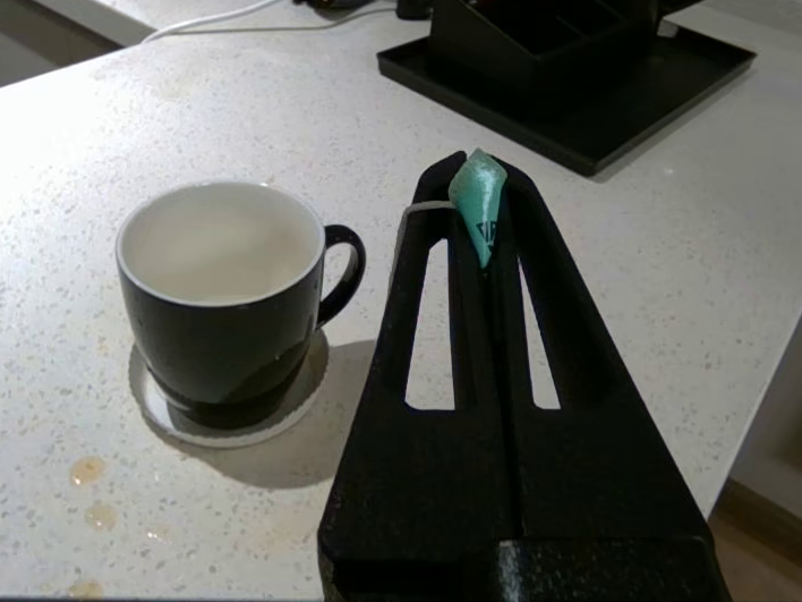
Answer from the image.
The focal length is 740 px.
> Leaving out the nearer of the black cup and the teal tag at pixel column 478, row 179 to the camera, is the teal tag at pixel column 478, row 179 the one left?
No.
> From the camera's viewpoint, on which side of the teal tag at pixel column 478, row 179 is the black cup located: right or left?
Left.
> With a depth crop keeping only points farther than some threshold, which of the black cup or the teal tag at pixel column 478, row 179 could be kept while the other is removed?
The black cup.
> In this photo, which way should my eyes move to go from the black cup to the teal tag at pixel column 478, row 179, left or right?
Right.
